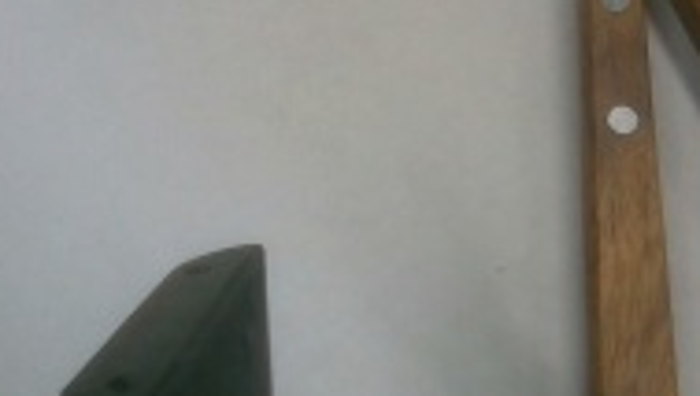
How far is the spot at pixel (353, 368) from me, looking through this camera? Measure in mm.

158 mm.

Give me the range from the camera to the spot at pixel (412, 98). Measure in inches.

6.9 in.

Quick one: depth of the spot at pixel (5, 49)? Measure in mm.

190 mm.

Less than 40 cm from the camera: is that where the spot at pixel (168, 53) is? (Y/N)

Y.

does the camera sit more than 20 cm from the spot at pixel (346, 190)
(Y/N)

N.

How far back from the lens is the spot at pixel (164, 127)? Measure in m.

0.179 m.

